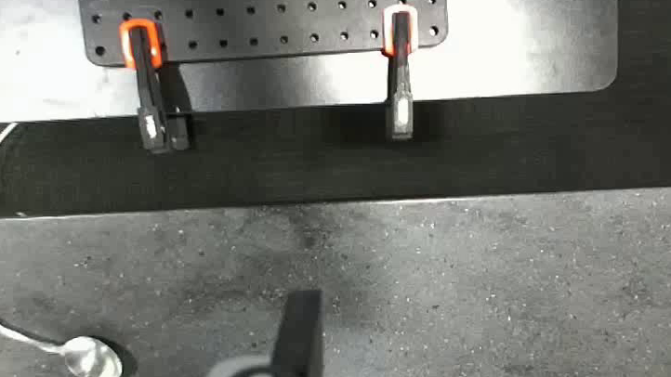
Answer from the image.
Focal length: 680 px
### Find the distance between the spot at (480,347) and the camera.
About 642 mm.

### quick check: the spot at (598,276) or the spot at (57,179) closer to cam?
The spot at (598,276).

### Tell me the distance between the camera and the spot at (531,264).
About 636 mm.

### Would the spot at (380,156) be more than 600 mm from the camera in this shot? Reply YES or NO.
YES.

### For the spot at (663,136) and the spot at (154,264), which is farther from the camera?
The spot at (663,136).

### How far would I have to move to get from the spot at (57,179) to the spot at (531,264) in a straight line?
About 1158 mm.

